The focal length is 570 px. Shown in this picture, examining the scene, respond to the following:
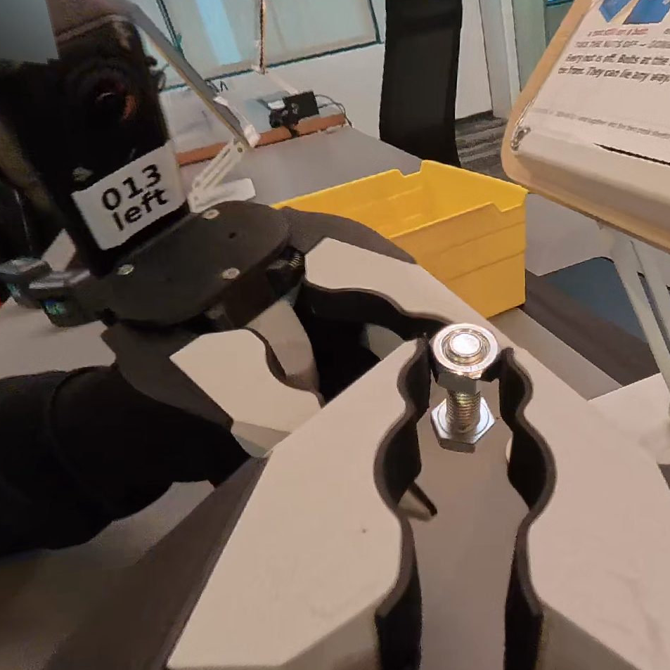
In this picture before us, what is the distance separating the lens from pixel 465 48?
200.21 inches

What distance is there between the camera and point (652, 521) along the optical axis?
7.2cm

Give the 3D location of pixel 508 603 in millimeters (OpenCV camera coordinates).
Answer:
(80, 124, 236)

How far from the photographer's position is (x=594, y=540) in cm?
7.1

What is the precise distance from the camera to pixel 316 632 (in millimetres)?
65

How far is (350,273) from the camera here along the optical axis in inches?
8.39

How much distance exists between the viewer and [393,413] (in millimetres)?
105

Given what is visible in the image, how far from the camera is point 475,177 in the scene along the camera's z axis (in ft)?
1.765

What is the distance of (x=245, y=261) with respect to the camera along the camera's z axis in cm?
22.7

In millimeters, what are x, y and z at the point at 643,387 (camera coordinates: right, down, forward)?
(207, 35, 343)

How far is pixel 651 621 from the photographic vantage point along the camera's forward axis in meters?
0.058

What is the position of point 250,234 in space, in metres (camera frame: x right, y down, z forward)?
(-0.028, -0.036, 0.239)

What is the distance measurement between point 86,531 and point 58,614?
4.9 centimetres
